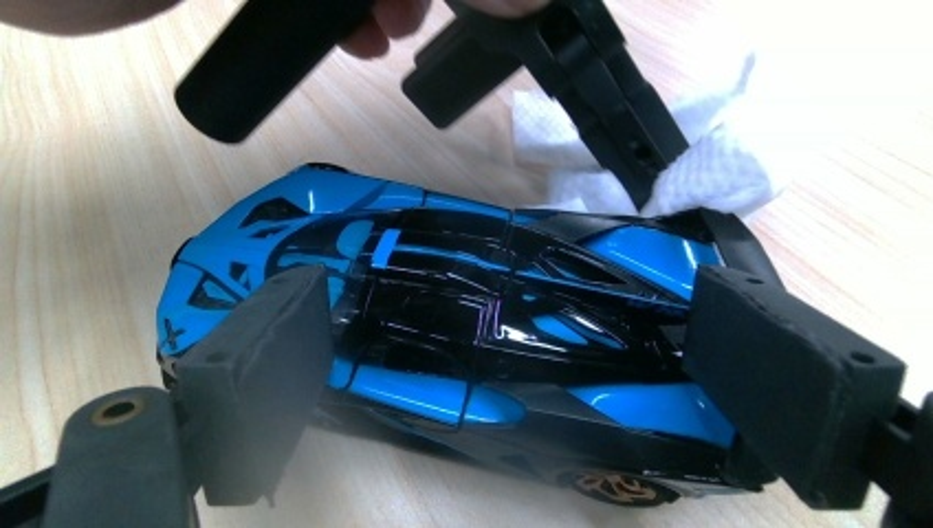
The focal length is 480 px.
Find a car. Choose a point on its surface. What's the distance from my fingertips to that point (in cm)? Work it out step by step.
Where the fingertips would meet: pixel (503, 291), depth ≈ 11.2 cm
Car: pixel (509, 313), depth ≈ 10.0 cm
Ahead = object depth - fingertip depth = 10.0 - 11.2 = -1.2 cm
Right of the fingertips ≈ 0.0 cm
Down from the fingertips ≈ 0.4 cm
Distance = √(ahead² + right² + down²) = √((-1.2)² + 0.0² + 0.4²) = 1.3 cm
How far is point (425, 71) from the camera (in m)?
0.124
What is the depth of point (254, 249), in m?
0.123
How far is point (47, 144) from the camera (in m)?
0.183
